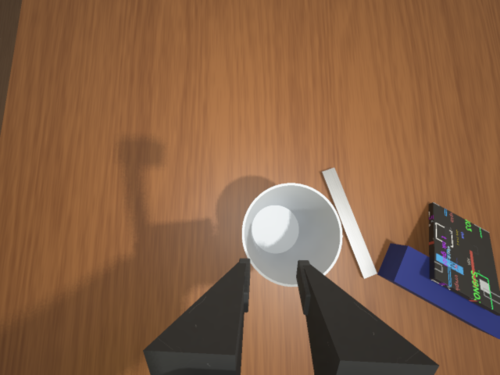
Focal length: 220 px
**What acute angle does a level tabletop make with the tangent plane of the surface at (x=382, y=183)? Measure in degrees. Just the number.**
0

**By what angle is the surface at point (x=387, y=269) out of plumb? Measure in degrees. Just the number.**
0

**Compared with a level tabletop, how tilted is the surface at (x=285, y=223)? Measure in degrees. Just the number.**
0

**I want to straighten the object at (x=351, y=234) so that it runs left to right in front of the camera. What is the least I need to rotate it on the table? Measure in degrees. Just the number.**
71

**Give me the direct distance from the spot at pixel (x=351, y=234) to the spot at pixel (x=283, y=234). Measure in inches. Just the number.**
3.0

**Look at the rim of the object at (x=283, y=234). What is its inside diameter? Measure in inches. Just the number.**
2.9

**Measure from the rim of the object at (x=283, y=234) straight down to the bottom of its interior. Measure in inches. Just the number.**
2.9

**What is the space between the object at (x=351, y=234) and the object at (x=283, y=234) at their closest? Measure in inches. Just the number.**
1.7

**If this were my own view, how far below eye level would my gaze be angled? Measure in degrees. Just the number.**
81

